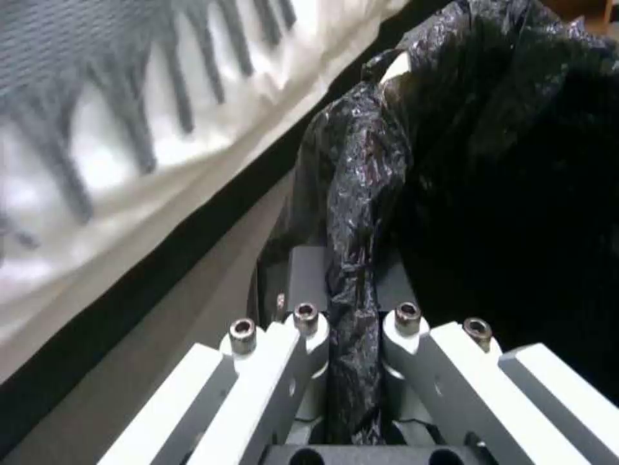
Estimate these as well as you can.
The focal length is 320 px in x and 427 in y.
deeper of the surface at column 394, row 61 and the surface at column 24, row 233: The surface at column 24, row 233.
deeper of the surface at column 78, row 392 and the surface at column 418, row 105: The surface at column 78, row 392.
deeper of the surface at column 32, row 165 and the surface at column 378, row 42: The surface at column 378, row 42.
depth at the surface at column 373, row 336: 3.6 inches.
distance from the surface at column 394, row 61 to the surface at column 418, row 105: 0.7 inches.
